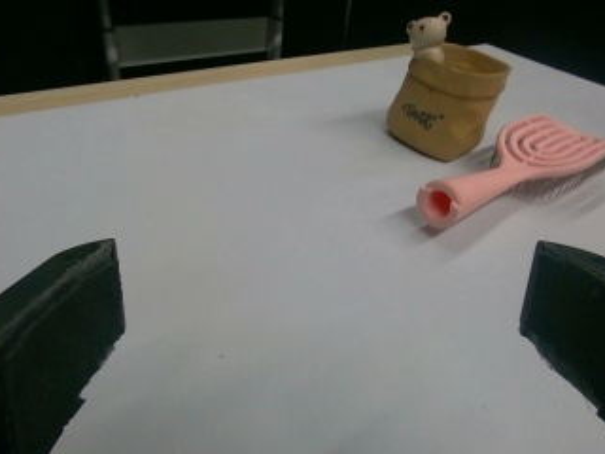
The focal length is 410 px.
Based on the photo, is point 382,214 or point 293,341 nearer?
point 293,341

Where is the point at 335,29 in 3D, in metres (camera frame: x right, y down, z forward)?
(0.161, -0.974, 2.024)

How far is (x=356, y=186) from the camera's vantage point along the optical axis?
315 mm

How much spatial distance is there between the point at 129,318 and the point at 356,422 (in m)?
0.115

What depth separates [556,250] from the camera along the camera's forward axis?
0.270 feet

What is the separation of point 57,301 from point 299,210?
221mm

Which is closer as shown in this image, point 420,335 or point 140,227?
point 420,335

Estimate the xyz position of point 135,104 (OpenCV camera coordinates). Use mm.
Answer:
(-156, -113, 374)

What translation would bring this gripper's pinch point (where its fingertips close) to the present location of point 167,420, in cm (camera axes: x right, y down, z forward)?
(-5.9, 7.0, 4.7)

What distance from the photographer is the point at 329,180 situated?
316mm

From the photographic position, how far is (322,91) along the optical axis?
0.455 meters

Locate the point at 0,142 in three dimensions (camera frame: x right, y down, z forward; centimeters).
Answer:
(-22.7, -6.3, 29.7)

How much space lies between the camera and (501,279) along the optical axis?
0.837ft

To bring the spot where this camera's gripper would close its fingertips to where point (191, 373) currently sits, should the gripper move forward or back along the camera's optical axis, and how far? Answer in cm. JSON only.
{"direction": "forward", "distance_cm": 6.4}

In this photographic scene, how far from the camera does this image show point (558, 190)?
34.5 centimetres

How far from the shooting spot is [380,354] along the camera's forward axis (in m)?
0.201

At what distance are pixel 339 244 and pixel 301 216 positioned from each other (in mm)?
35

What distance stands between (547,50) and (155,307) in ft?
2.999

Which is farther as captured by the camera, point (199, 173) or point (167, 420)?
point (199, 173)

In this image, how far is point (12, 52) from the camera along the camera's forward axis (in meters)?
1.258

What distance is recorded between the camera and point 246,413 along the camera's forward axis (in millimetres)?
169

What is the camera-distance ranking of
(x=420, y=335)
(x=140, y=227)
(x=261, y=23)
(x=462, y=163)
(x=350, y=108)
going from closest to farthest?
(x=420, y=335)
(x=140, y=227)
(x=462, y=163)
(x=350, y=108)
(x=261, y=23)

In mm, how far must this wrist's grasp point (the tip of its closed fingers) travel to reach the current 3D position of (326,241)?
148

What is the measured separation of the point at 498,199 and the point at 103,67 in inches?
64.83

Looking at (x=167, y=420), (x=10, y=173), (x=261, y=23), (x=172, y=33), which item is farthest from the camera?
(x=261, y=23)

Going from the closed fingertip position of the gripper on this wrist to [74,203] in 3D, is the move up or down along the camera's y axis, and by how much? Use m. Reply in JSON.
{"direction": "up", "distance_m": 0.023}

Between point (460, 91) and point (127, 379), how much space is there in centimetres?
29.9
